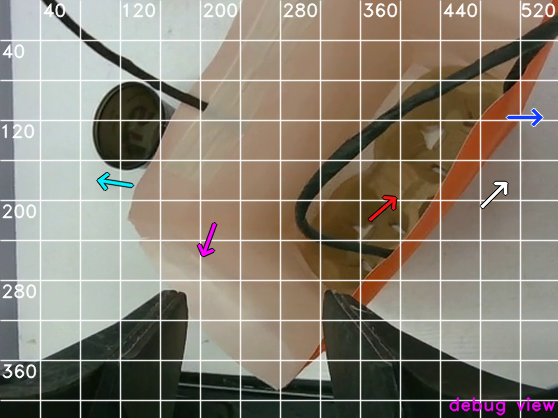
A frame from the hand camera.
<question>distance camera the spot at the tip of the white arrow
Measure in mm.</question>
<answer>Approximately 397 millimeters.</answer>
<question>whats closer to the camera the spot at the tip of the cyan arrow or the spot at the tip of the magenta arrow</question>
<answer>The spot at the tip of the magenta arrow.</answer>
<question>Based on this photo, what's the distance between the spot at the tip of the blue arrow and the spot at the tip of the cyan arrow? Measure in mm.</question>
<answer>Approximately 496 millimeters.</answer>
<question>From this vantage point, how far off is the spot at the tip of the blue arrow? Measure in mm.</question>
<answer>Approximately 392 millimeters.</answer>
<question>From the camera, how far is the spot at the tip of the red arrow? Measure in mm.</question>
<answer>Approximately 380 millimeters.</answer>
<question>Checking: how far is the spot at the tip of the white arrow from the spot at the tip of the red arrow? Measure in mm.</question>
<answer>Approximately 103 millimeters.</answer>
